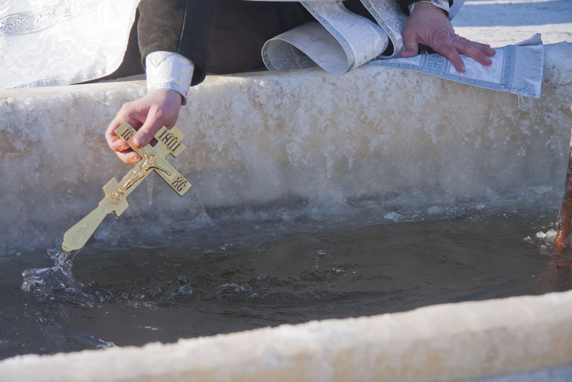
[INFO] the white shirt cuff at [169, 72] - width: 8 centimetres
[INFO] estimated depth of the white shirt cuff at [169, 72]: 107 centimetres
